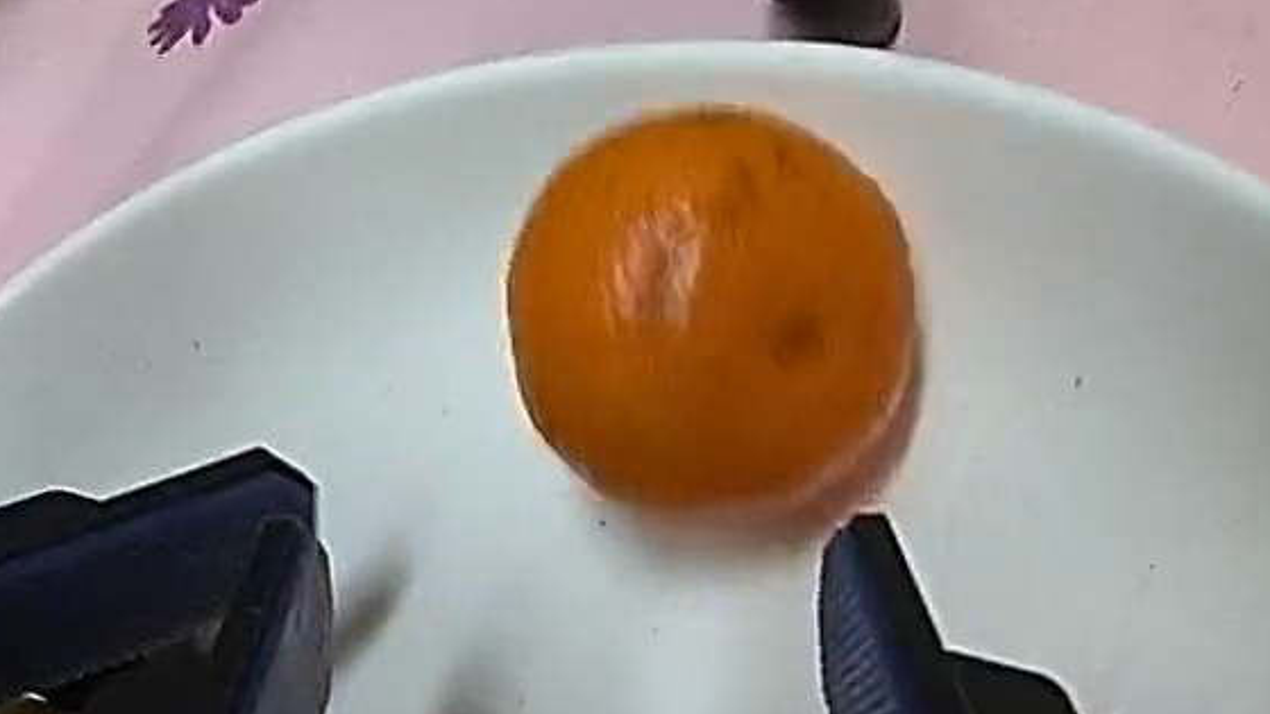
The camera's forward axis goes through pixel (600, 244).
Prompt: Hey, could you tell me where the mandarin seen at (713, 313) sits relative to the gripper camera? Give me x, y, z in meters, with the axes defined as x right, y up, z forward.
Response: (0.013, -0.011, 0.143)

